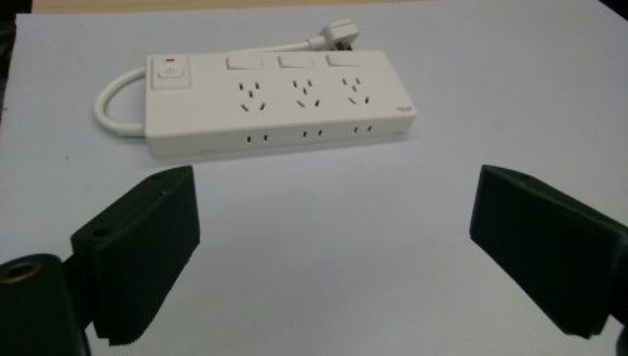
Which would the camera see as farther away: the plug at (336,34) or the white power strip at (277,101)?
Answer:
plug
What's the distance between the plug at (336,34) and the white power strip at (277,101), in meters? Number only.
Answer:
0.102
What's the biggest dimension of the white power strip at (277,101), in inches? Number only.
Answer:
9.9
